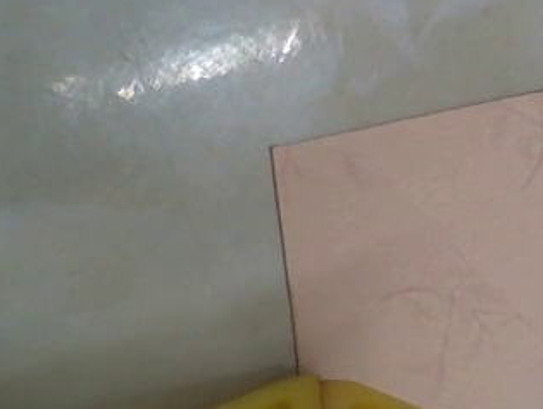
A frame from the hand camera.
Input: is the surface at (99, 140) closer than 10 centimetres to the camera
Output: yes
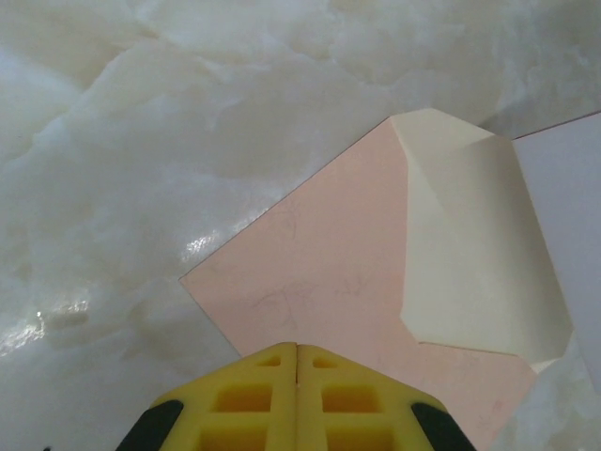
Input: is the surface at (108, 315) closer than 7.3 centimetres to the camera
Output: no
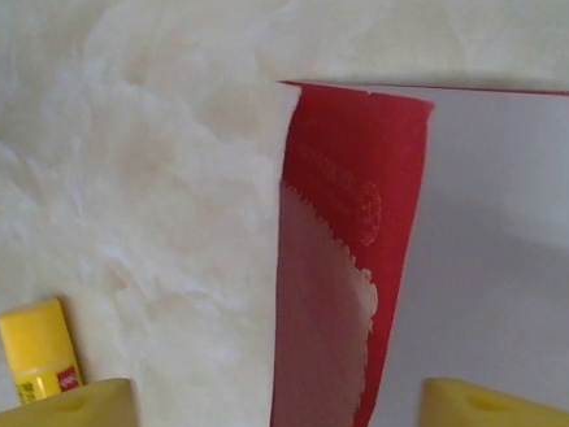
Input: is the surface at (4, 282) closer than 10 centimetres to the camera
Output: no
